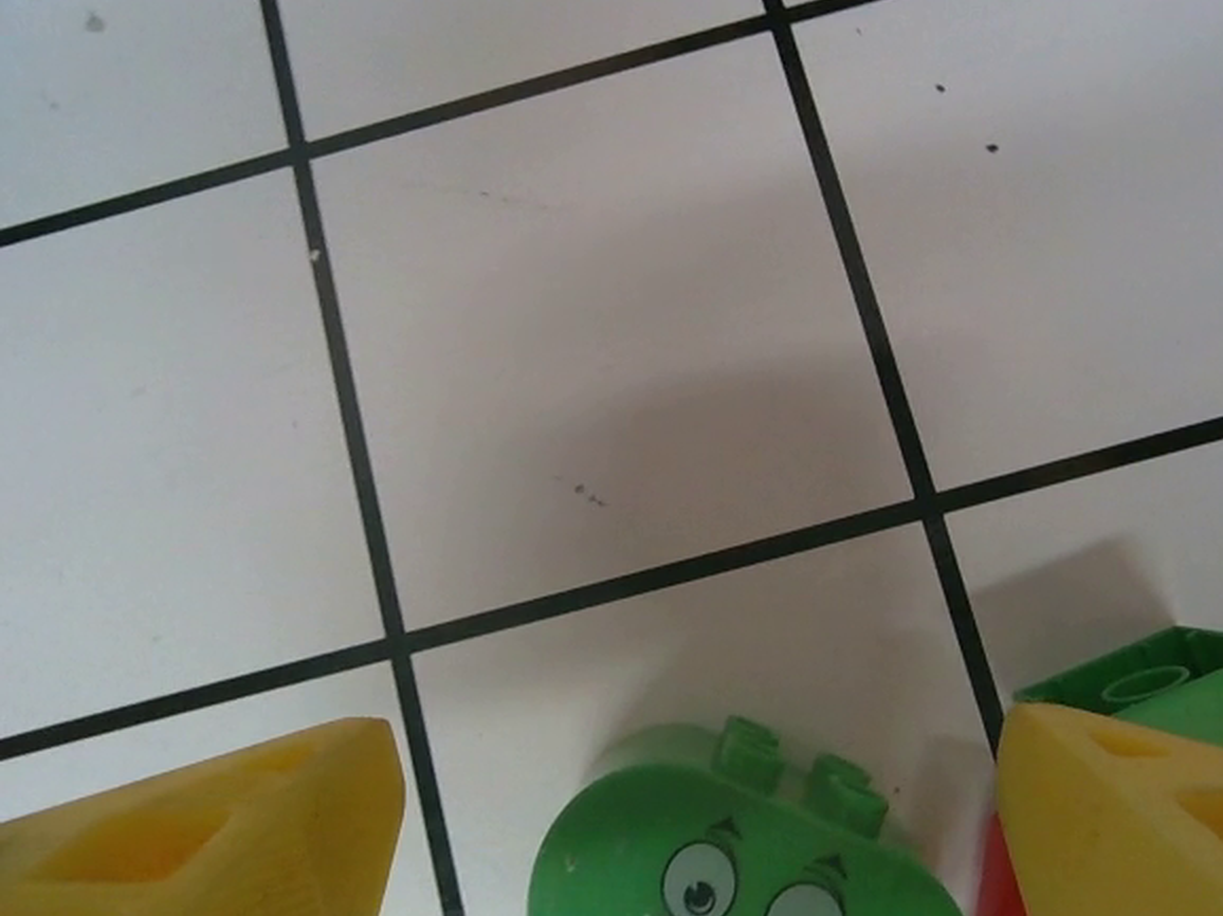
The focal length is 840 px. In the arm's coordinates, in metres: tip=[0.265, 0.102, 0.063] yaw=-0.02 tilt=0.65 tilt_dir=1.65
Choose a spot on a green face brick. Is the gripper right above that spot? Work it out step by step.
Green face brick: at (731, 874)
Where the gripper would land: (717, 701)
Gap right in the image: about 0.003 m
Gap up in the image: about -0.020 m
Image right, in the arm's axes = (cos(yaw), sin(yaw)) = (cos(-0.02), sin(-0.02)) = (1.000, -0.020)
Image up, in the arm's axes = (-sin(yaw), cos(yaw)) = (0.020, 1.000)
Move = gap right * image right + gap up * image up = 0.003 * (1.000, -0.020) + (-0.020) * (0.020, 1.000) = (0.003, -0.020) m
Target = tip + move = (0.265, 0.102) + (0.003, -0.020) = (0.268, 0.082) m
Distance to move = sqrt(0.003^2 + (-0.020)^2) = 0.02022 m
Lined up (within 0.02 m)? 0.02022 >= 0.02, so no
